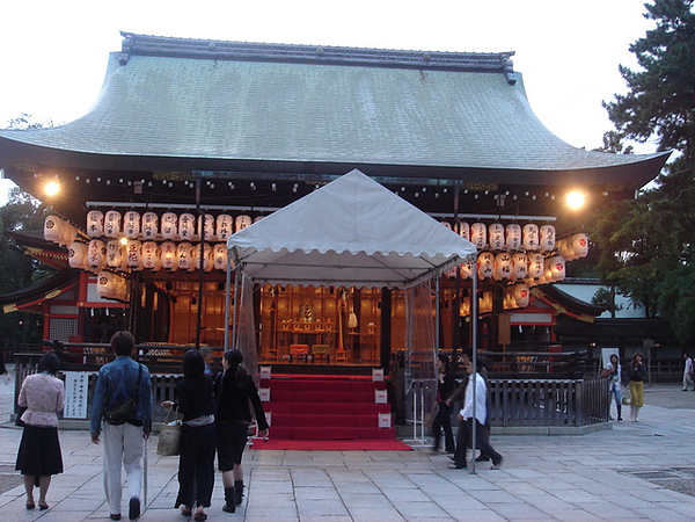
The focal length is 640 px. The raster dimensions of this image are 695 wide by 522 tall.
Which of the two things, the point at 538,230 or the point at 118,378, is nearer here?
the point at 118,378

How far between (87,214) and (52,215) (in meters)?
1.01

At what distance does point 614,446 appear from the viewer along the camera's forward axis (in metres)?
11.9

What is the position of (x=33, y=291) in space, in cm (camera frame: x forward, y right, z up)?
(2189, -1081, -105)

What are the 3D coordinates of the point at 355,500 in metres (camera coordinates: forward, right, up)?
(7.29, 0.09, -2.74)

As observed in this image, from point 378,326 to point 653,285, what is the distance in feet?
67.9

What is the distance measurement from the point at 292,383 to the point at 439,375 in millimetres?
3632

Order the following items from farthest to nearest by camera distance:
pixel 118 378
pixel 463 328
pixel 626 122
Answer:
pixel 626 122, pixel 463 328, pixel 118 378

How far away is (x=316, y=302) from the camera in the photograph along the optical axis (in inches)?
744

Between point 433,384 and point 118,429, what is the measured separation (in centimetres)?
629

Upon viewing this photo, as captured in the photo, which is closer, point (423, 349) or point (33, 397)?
point (33, 397)

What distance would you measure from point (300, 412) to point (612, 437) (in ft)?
21.0

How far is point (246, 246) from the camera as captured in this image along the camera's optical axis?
9.00 m

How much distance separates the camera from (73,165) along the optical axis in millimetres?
13062

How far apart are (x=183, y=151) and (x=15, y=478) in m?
7.95

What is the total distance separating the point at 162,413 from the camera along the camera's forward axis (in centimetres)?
1232

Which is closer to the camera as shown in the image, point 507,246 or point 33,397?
point 33,397

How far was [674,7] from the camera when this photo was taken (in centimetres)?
2462

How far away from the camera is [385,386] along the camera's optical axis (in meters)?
13.2

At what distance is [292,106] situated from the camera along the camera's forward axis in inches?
699

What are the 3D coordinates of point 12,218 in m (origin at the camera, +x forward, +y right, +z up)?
(43.00, -22.64, 2.85)

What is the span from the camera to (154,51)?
19734 millimetres

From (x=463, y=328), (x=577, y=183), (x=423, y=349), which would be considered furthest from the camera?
(x=463, y=328)
